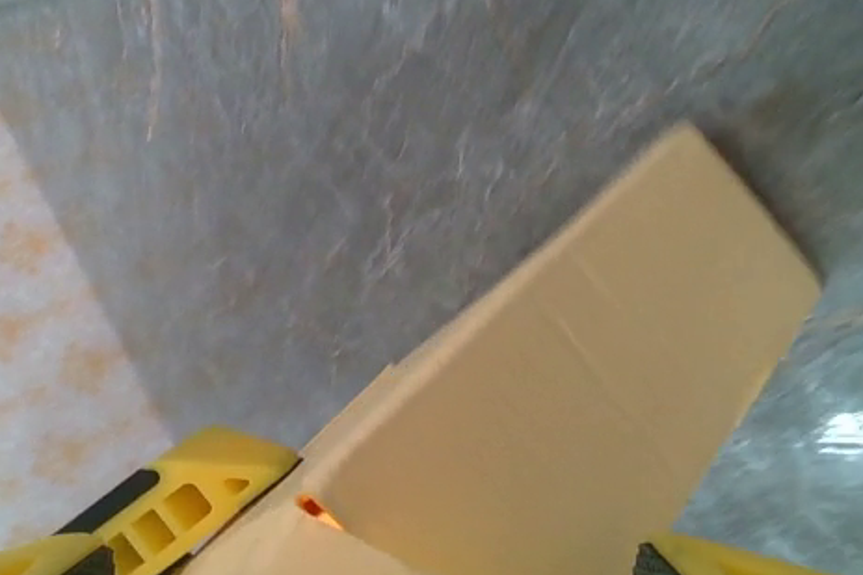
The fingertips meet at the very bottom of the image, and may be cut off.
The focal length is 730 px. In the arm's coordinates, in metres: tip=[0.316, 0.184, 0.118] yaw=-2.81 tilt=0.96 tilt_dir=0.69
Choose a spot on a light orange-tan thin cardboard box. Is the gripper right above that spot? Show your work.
Light orange-tan thin cardboard box: pixel (495, 479)
Going straight down, the gripper lands at: (518, 460)
Gap right in the image: about -0.001 m
Gap up in the image: about -0.002 m
Image right, in the arm's axes = (cos(yaw), sin(yaw)) = (cos(-2.81), sin(-2.81)) = (-0.946, -0.326)
Image up, in the arm's axes = (-sin(yaw), cos(yaw)) = (0.326, -0.946)
Move = gap right * image right + gap up * image up = -0.001 * (-0.946, -0.326) + (-0.002) * (0.326, -0.946) = (0.000, 0.002) m
Goal = tip + move = (0.316, 0.184) + (0.000, 0.002) = (0.316, 0.186) m
Distance to move = sqrt(0.000^2 + 0.002^2) = 0.002 m
Lined up (within 0.02 m)? 0.002 < 0.02, so yes
